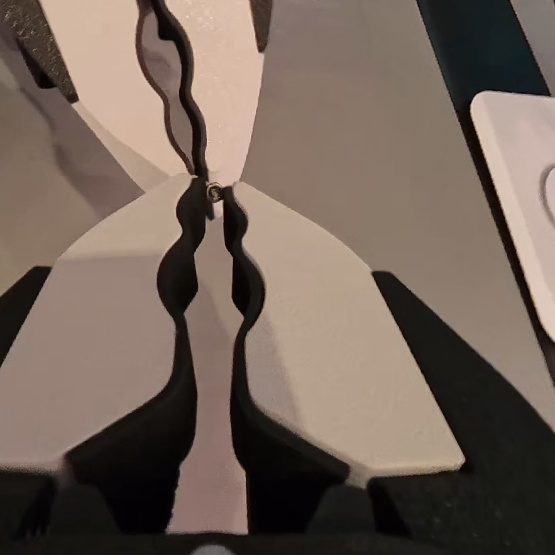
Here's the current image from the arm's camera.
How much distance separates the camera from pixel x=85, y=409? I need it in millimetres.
About 68mm
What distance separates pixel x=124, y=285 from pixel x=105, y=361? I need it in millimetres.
About 18mm
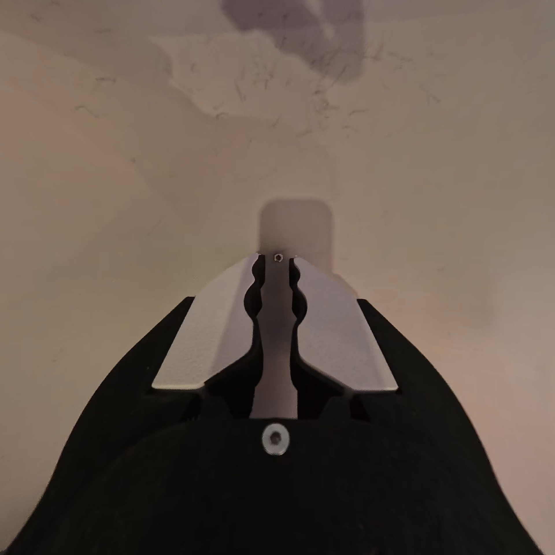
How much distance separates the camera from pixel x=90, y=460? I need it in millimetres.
About 48mm
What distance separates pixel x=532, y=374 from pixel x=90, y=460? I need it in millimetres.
About 247mm
